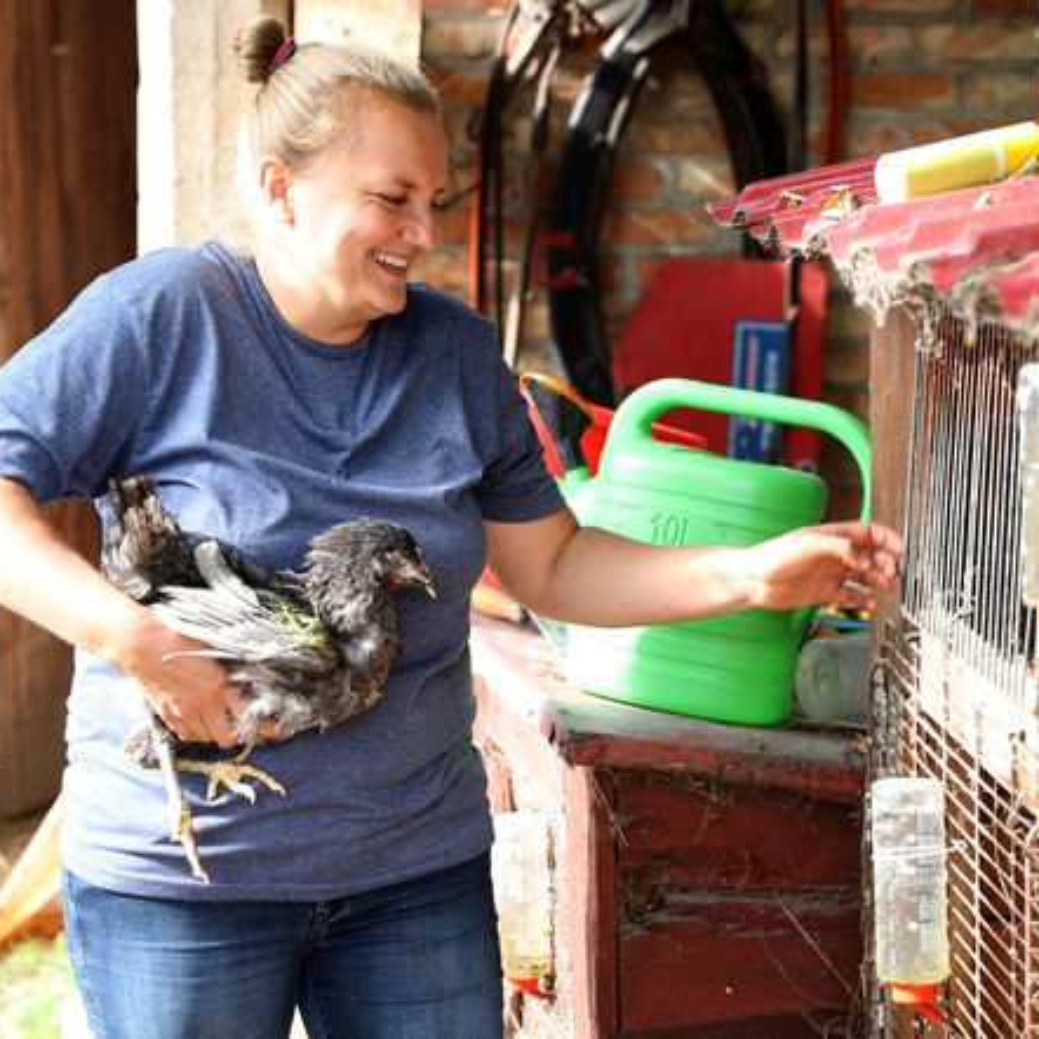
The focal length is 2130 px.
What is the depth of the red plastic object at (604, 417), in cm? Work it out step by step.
Edge pixels: (519, 375), (707, 450)
True size ≈ 32.8 cm
Size in the image = √((707 − 519)² + (450 − 375)²) = 202 px
Depth = focal length × true size / size in the image = 2130 × 32.8 / 202 = 345.9 cm
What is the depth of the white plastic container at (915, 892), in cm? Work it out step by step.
Edge pixels: (906, 777), (912, 1006)
True size ≈ 25.0 cm
Size in the image = √((912 − 906)² + (1006 − 777)²) = 229 px
Depth = focal length × true size / size in the image = 2130 × 25.0 / 229 = 232.5 cm
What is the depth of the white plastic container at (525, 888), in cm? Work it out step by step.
Edge pixels: (521, 810), (523, 982)
True size ≈ 26.0 cm
Size in the image = √((523 − 521)² + (982 − 810)²) = 172 px
Depth = focal length × true size / size in the image = 2130 × 26.0 / 172 = 322.0 cm
